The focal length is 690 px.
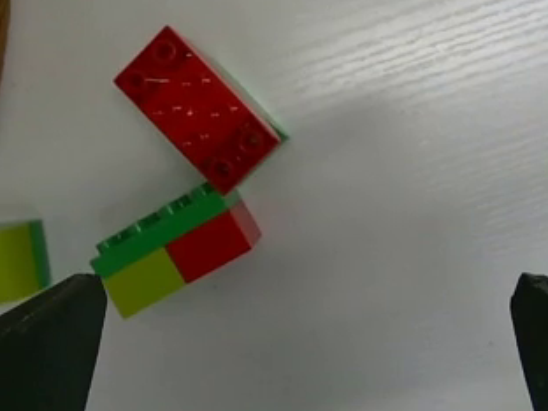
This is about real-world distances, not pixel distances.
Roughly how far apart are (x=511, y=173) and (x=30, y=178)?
216 mm

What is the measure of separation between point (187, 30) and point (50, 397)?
21.2cm

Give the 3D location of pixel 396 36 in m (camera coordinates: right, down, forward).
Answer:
(0.052, -0.073, 0.292)

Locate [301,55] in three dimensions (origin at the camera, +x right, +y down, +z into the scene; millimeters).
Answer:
(12, -65, 299)

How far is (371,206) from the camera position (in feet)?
0.998

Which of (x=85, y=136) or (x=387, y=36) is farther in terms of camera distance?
(x=85, y=136)

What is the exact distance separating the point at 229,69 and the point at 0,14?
0.335 feet

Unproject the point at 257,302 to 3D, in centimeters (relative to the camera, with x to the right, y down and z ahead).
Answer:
(-0.7, 4.4, 31.7)

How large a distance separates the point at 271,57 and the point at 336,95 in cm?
3.3

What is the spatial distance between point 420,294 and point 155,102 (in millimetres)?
142

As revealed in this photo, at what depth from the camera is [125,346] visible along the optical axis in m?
0.328

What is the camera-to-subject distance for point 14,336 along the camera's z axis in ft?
0.355

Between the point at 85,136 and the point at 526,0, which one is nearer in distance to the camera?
the point at 526,0

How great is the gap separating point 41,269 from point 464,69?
0.207 metres

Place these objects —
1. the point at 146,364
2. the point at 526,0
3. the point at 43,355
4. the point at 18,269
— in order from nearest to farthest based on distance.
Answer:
the point at 43,355 < the point at 526,0 < the point at 18,269 < the point at 146,364

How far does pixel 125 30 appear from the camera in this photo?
307 mm

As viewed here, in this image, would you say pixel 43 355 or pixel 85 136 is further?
pixel 85 136

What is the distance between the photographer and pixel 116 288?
292 millimetres

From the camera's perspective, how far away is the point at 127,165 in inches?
12.42

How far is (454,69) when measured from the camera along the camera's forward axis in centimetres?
29.1

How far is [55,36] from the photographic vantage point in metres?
0.311

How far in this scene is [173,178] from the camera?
1.029ft

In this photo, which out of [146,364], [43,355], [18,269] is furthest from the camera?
[146,364]
